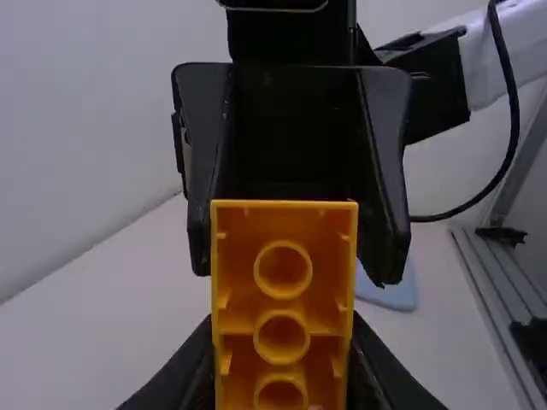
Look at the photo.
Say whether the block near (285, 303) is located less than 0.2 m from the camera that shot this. yes
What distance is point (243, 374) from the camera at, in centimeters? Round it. Depth: 8 cm.
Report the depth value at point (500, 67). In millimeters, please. About 212 mm from the camera.
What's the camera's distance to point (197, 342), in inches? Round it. Looks like 3 in.
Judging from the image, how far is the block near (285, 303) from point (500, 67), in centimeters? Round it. Roughly 23 cm in a straight line.
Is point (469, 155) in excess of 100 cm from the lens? no
